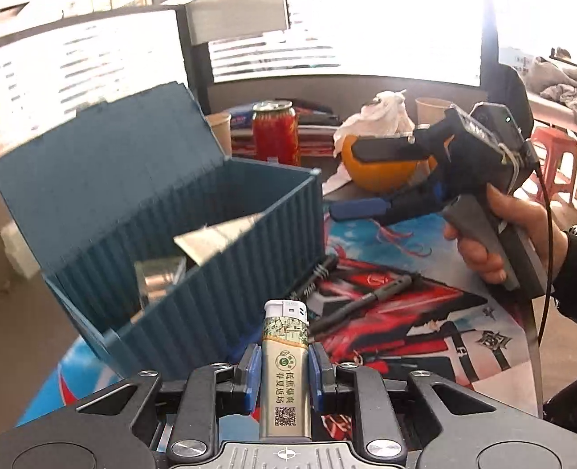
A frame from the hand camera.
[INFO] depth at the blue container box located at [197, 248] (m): 0.242
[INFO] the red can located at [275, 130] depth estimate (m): 0.447
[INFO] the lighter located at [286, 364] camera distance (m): 0.113
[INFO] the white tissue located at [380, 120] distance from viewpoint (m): 0.374
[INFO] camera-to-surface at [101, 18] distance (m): 0.445
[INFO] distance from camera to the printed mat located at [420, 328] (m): 0.245
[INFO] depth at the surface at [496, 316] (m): 0.243
